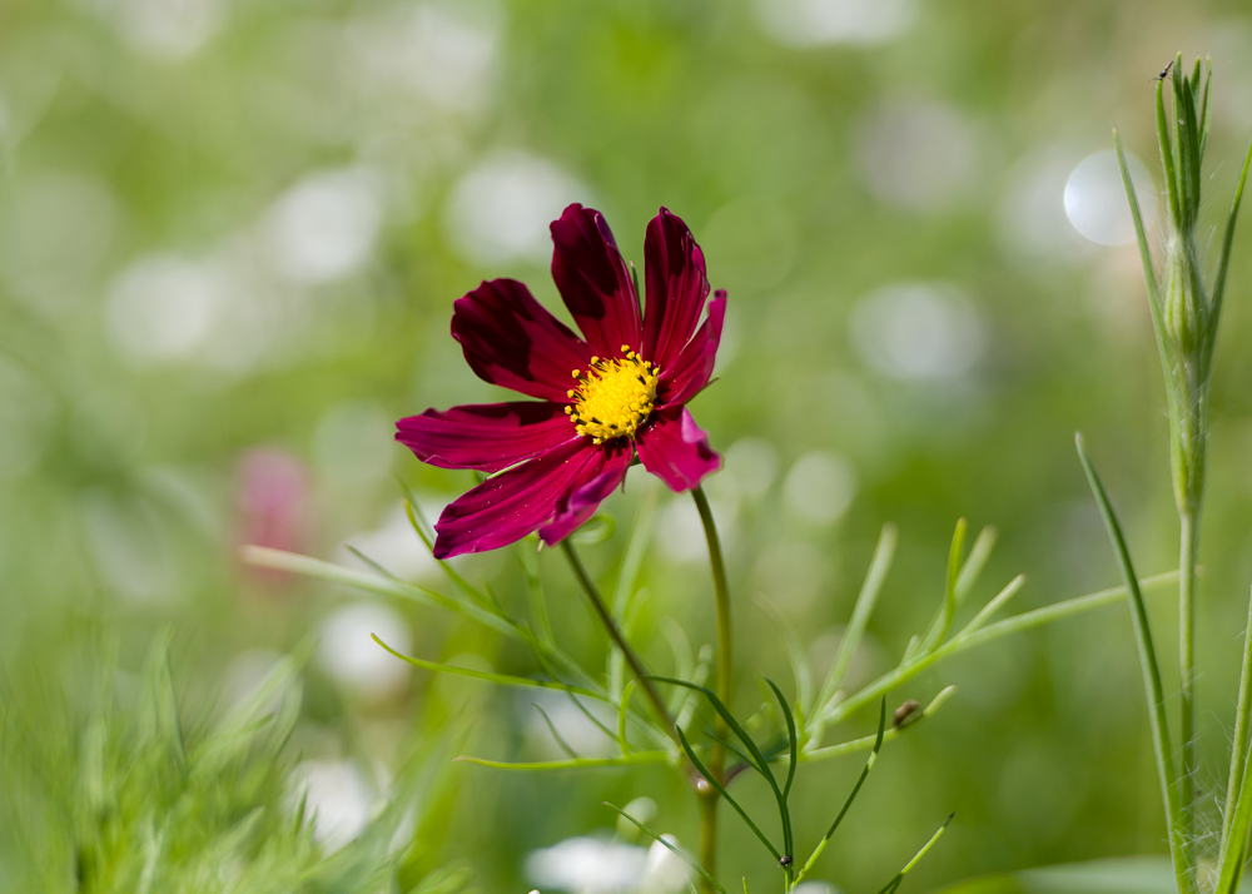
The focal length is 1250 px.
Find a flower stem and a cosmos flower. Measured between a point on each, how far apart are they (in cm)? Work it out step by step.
Flower stem: at (1188, 673), depth ≈ 17.7 cm
Cosmos flower: at (576, 387), depth ≈ 21.8 cm
Difference across the image ≈ 9.8 cm
Depth difference = 21.8 - 17.7 = 4.1 cm
Total distance = √(difference across the image² + depth difference²) = √(9.8² + 4.1²) = 10.6 cm
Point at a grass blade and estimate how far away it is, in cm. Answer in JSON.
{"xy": [1146, 664], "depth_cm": 17.6}
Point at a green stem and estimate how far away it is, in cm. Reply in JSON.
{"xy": [721, 686], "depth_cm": 18.8}
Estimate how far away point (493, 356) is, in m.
0.212
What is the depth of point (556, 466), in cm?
20.6
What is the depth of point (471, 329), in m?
0.210
